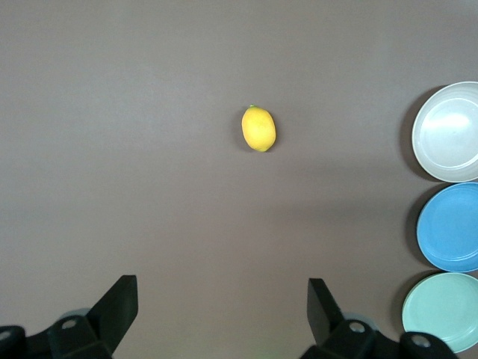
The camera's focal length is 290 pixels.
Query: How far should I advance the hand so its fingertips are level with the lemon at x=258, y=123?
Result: 395 mm
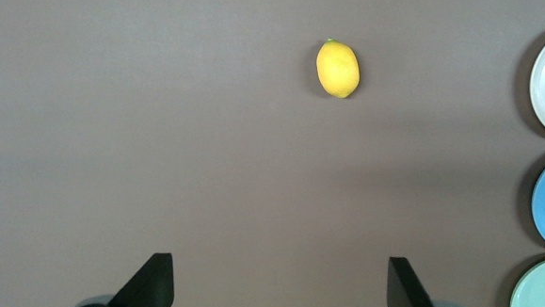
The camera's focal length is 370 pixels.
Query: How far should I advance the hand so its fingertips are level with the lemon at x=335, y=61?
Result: 395 mm
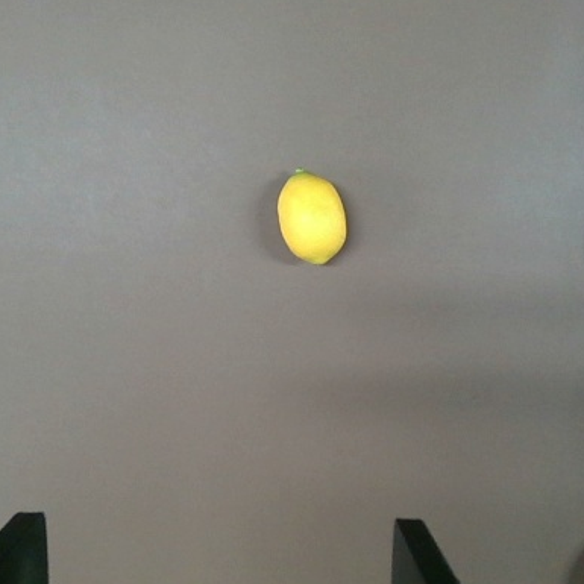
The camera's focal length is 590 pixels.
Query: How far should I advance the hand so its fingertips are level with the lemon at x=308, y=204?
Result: 398 mm
